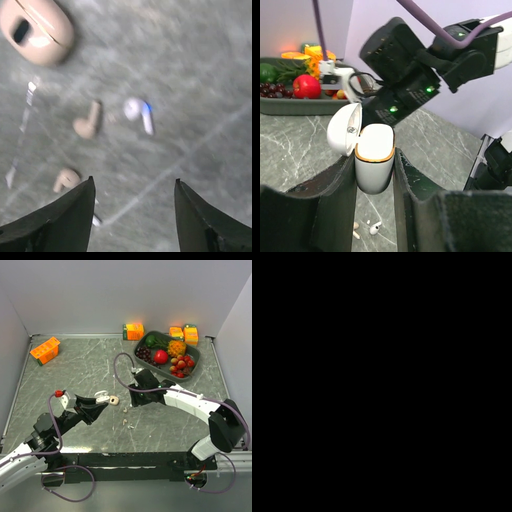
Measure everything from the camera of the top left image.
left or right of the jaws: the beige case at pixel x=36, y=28 left
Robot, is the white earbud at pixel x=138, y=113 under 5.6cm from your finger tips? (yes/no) no
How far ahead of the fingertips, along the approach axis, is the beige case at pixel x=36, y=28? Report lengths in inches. about 3.9in
